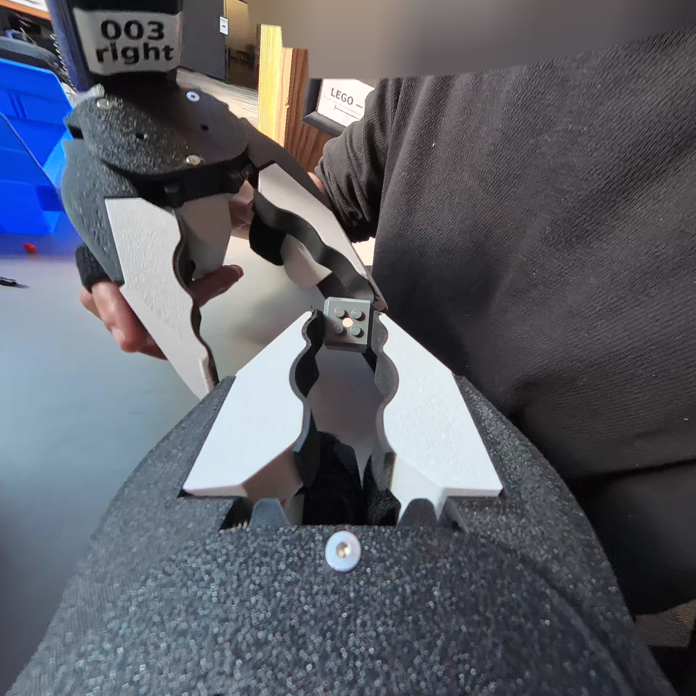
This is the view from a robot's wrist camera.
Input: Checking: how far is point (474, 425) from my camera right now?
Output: 8 cm
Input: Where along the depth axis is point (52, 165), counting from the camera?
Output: 29 cm
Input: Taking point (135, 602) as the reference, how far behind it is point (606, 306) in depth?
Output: 11 cm
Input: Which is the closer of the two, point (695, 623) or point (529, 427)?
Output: point (529, 427)
